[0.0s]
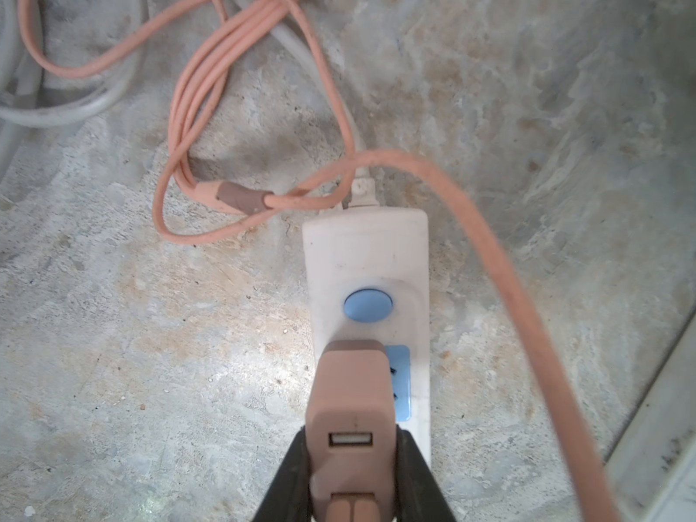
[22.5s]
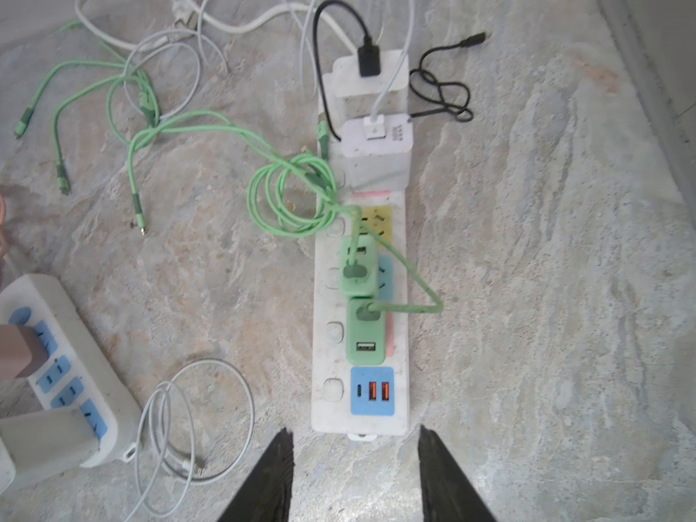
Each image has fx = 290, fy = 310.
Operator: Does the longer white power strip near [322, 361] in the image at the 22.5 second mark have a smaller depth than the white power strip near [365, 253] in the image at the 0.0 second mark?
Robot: No.
